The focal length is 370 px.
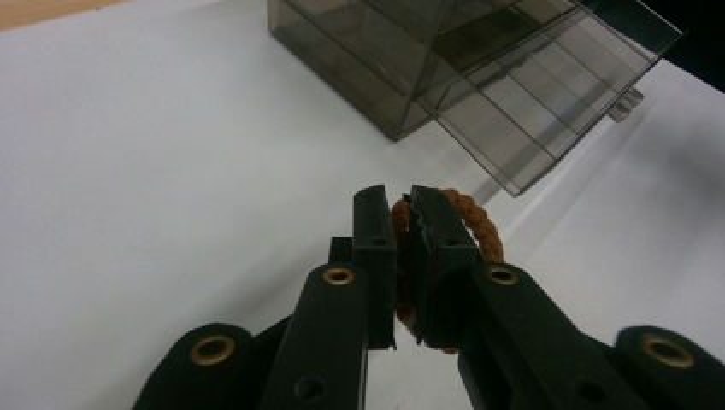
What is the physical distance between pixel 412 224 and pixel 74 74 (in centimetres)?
23.7

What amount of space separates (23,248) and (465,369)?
0.190 m

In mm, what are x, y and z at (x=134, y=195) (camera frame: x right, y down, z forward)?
(-114, -5, 184)

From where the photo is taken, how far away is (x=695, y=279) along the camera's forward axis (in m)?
0.224

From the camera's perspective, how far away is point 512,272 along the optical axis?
2.91 inches

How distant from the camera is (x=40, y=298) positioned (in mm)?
152

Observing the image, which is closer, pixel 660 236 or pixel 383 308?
pixel 383 308

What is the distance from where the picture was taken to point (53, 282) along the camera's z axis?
15.6 centimetres

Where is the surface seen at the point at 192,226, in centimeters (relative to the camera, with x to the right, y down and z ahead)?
(-8.3, 1.0, 18.1)

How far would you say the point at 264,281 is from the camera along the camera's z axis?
173 millimetres

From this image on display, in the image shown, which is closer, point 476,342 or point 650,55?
point 476,342

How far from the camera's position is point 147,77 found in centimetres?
22.7

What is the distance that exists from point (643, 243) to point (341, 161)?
197 mm

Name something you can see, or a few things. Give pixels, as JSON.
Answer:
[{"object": "small ring", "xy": [477, 224]}]

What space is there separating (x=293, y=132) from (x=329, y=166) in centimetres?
3.3

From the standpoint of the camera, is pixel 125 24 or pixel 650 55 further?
pixel 650 55

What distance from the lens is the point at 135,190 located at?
7.29 inches

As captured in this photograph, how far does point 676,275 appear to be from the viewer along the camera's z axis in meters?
0.223
